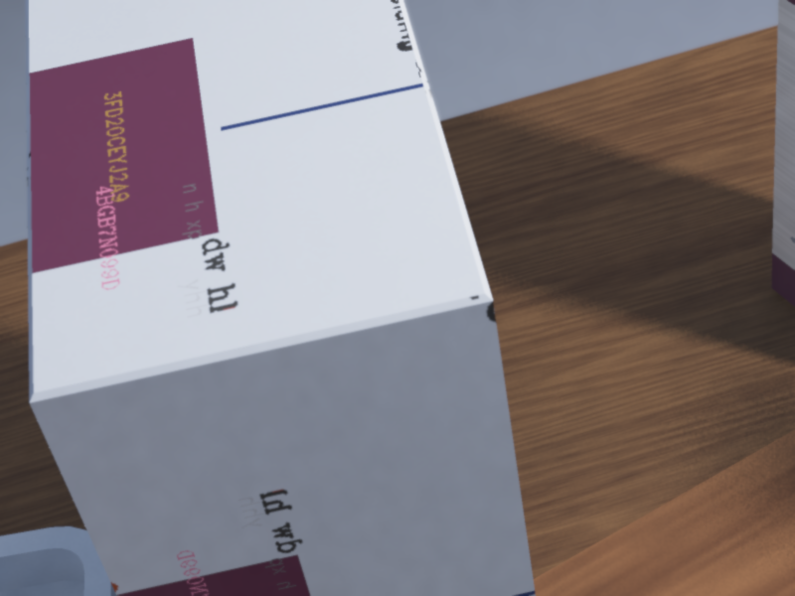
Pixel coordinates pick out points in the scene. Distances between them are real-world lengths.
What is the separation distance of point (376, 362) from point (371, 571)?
0.147 feet

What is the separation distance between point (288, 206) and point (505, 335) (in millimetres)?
260

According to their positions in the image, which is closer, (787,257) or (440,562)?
(440,562)

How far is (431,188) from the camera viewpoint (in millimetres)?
229

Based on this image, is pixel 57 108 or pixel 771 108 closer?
pixel 57 108

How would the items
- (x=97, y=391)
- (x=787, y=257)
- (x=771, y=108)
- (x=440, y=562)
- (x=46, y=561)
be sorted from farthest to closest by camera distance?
(x=771, y=108)
(x=787, y=257)
(x=46, y=561)
(x=440, y=562)
(x=97, y=391)

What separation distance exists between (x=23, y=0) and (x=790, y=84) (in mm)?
1508

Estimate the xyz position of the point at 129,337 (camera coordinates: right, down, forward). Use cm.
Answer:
(-3.5, 0.5, 21.7)

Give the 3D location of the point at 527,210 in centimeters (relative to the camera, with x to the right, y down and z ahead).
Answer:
(4.0, -2.7, 52.1)

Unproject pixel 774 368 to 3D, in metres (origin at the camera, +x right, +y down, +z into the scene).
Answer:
(0.104, 0.019, 0.462)

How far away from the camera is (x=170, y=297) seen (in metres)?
0.221

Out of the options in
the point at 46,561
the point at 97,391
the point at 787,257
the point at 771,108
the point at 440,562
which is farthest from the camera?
the point at 771,108

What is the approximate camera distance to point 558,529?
43.4 centimetres

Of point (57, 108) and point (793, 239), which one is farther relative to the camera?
point (793, 239)

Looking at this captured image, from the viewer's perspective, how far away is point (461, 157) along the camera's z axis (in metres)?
0.543

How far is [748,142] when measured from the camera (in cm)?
52.9

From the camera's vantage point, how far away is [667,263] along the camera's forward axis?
49.6cm

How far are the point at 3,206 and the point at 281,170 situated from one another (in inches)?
54.66

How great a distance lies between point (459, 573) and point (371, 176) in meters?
0.063

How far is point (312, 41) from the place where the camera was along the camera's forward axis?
0.842ft

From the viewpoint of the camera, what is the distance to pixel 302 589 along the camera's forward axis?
249 millimetres

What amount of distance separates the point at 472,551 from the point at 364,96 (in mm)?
69

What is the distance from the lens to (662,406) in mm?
458
